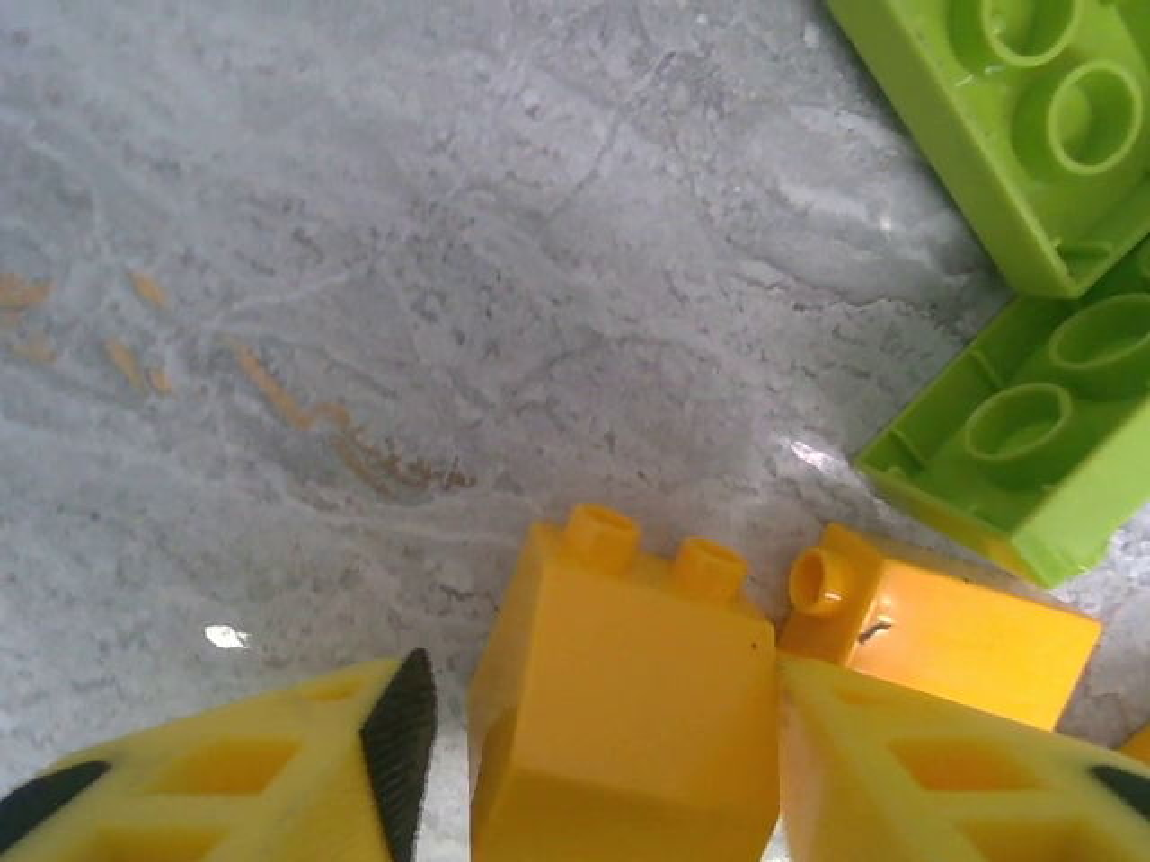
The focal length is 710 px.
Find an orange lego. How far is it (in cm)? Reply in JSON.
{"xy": [888, 609], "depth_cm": 9.3}
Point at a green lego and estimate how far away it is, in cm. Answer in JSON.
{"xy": [1019, 94], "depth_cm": 8.7}
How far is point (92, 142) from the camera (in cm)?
7.9
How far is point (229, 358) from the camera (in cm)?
8.6
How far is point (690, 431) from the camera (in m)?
0.099
